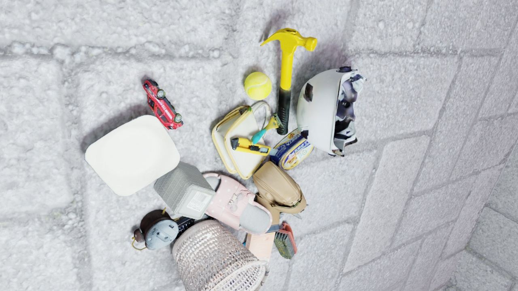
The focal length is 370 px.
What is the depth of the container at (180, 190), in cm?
85.8
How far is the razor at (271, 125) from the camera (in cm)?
91.9
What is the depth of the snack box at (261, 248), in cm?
114.9
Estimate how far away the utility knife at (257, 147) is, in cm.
91.9
